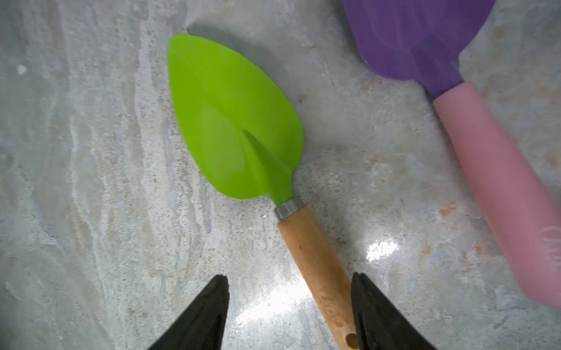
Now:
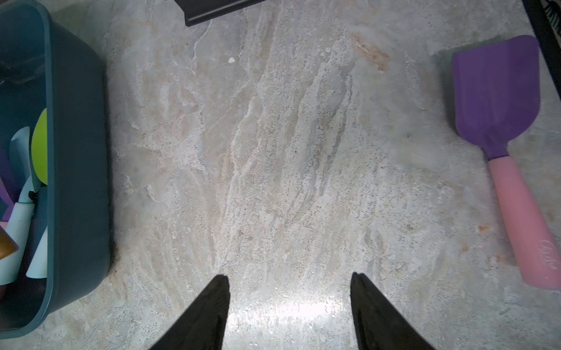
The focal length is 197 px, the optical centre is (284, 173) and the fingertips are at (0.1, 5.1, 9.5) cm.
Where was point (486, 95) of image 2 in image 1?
out of view
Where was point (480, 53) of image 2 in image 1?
out of view
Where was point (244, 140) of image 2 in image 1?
[86, 186]
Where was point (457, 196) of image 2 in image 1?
[397, 174]
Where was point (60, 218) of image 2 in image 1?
out of view
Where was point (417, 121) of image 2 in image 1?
[308, 70]
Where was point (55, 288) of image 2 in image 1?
out of view
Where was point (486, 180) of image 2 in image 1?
[438, 133]
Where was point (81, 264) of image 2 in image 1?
out of view
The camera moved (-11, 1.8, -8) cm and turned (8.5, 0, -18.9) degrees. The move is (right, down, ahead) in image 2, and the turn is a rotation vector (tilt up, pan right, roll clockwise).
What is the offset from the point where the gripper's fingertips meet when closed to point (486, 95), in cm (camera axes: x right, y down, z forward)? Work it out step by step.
Match in image 1: out of view, so can't triangulate
Depth by eye ~ 18.7 cm
Right of the camera ~ 19.3 cm
Down from the camera ~ -6.9 cm
From the fingertips = (right, down, depth) - fingertips = (19.3, -6.9, 18.7) - (0.1, 5.1, 9.5) = (19.2, -12.0, 9.2) cm
Would closing now pinch that exact spot? no
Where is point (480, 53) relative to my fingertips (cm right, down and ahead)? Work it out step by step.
Match in image 1: out of view, so can't triangulate
Depth by eye ~ 18.5 cm
Right of the camera ~ 18.5 cm
Down from the camera ~ -10.6 cm
From the fingertips = (right, down, depth) - fingertips = (18.5, -10.6, 18.5) - (0.1, 5.1, 9.5) = (18.4, -15.7, 9.0) cm
Would closing now pinch that exact spot? no
